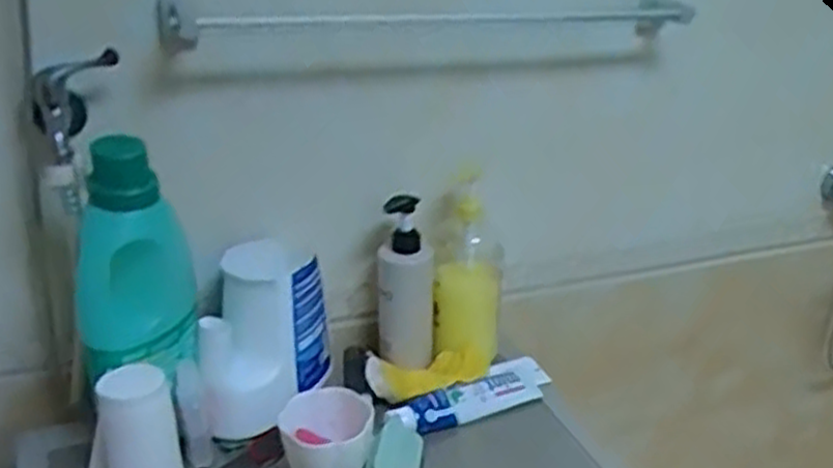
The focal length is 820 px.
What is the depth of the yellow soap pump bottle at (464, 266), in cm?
102.0
